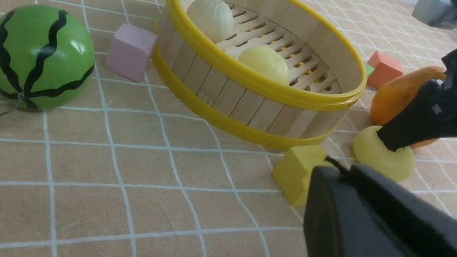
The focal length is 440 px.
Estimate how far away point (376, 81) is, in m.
0.59
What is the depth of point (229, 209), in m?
0.33
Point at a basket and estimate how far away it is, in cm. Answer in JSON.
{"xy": [280, 115], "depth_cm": 38.6}
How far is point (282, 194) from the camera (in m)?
0.36
